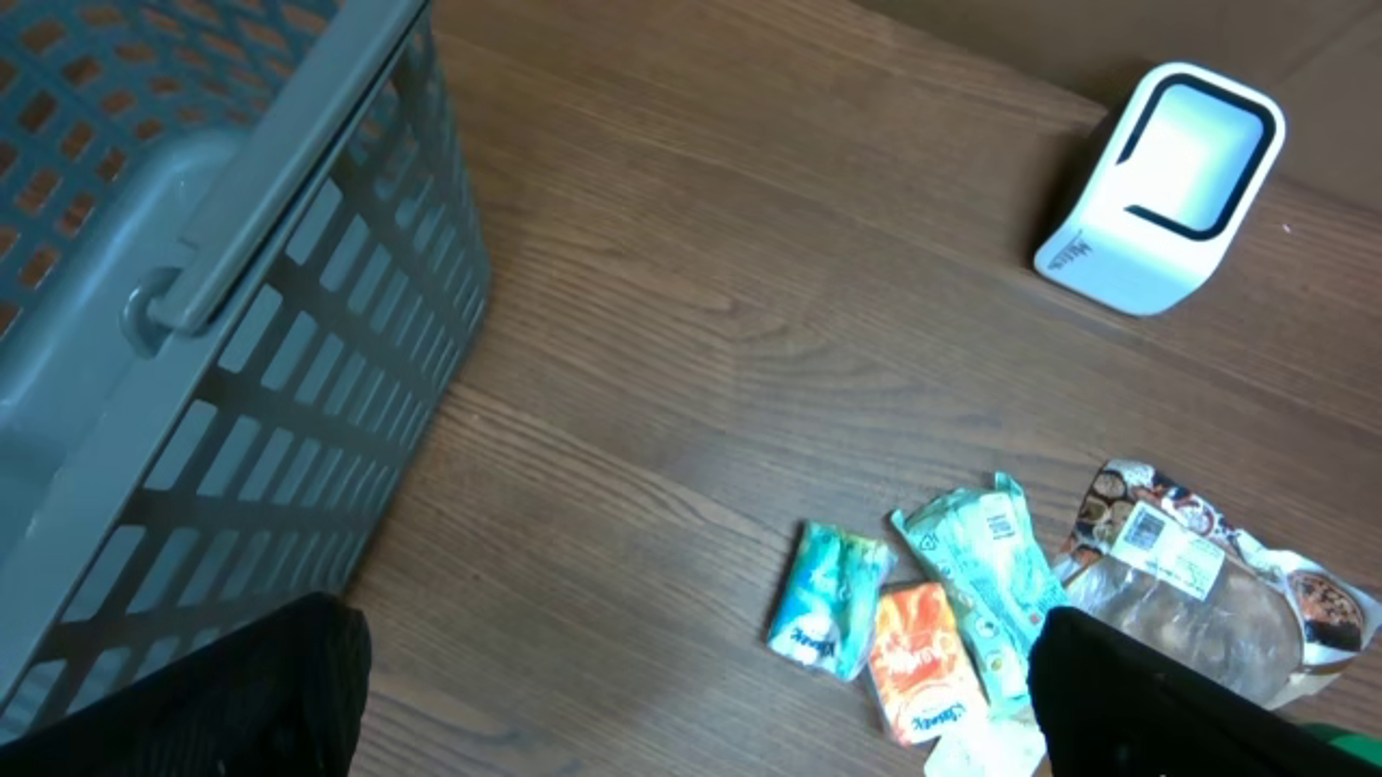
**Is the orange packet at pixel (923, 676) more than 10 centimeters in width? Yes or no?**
No.

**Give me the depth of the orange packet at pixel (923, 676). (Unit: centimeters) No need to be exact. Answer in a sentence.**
The distance between the lens and the orange packet at pixel (923, 676) is 38 centimeters.

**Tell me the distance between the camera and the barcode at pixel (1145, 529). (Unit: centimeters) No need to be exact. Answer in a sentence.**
The barcode at pixel (1145, 529) has a depth from the camera of 40 centimeters.

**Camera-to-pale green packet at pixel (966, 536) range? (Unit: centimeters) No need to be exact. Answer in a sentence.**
From the lens, the pale green packet at pixel (966, 536) is about 40 centimeters away.

